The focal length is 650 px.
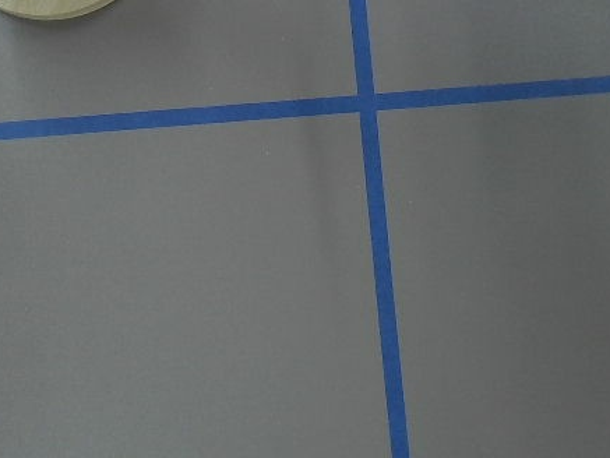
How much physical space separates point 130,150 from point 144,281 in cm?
7.5

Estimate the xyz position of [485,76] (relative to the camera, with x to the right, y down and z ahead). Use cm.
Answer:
(10.6, -9.0, 37.7)

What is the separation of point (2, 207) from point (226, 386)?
0.16m

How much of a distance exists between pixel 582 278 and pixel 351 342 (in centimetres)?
13.9

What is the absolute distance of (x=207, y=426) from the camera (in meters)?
0.37

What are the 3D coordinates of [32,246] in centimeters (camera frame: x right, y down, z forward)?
(-15.3, 1.0, 36.8)

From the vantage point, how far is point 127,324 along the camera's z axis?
1.207 ft

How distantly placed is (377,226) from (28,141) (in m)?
0.20

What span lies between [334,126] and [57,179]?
160mm

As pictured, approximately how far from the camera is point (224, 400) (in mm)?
368

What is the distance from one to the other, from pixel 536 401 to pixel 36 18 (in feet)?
1.17

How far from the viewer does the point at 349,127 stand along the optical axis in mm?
374

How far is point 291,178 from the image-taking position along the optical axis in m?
0.37

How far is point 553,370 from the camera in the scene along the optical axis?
14.67 inches

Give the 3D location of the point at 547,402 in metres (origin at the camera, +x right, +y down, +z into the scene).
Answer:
(0.139, 0.099, 0.372)

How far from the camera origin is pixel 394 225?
37.3cm

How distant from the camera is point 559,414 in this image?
14.64 inches

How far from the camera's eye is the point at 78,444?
14.39 inches
